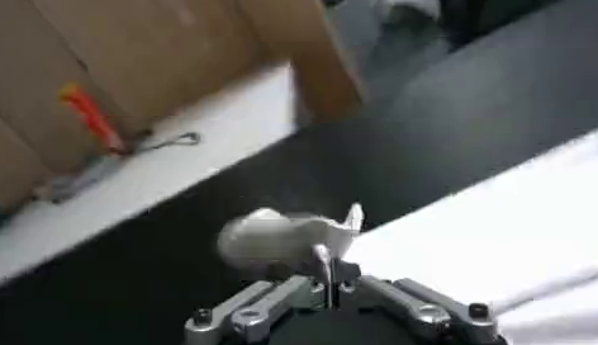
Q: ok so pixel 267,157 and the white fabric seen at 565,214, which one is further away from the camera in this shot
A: Pixel 267,157.
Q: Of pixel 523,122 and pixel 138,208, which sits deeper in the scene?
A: Pixel 138,208.
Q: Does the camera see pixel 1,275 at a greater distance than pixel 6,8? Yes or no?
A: No.
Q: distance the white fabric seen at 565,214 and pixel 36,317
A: About 650 mm.
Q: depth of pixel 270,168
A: About 579 mm.
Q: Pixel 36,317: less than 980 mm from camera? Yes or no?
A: Yes.
